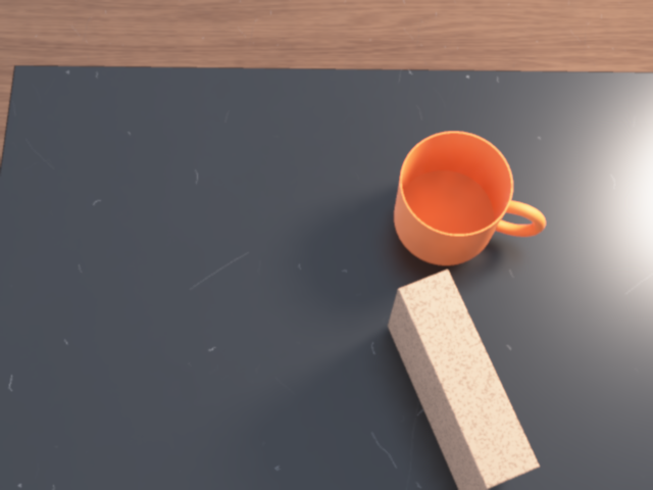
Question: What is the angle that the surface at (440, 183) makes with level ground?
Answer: 0°

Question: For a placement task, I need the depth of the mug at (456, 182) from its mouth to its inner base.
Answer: 76 millimetres

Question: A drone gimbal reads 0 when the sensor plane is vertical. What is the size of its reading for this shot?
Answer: 71°

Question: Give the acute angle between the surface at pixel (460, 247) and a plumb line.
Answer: 1°

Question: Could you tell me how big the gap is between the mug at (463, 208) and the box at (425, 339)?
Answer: 40 millimetres

